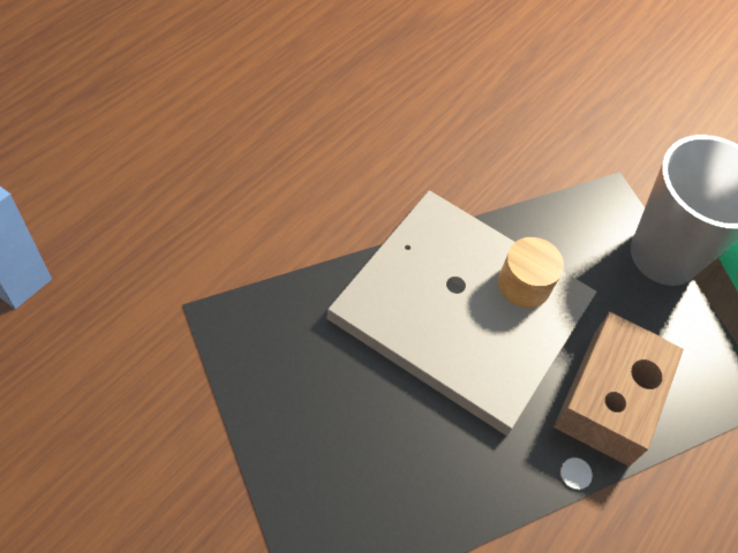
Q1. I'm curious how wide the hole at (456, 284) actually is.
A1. 14 mm.

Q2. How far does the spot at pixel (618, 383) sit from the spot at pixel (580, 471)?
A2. 64 mm.

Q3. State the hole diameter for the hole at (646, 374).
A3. 22 mm.

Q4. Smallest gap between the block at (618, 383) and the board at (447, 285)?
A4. 14 mm.

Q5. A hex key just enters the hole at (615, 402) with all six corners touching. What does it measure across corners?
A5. 15 mm.

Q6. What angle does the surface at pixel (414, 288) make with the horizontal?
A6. 0 degrees.

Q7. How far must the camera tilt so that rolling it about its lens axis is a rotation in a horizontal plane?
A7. 31 degrees.

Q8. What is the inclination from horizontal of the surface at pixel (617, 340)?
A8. 0 degrees.

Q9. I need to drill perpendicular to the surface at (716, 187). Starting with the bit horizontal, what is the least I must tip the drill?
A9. 7 degrees.

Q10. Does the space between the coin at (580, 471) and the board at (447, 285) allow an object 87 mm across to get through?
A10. No.

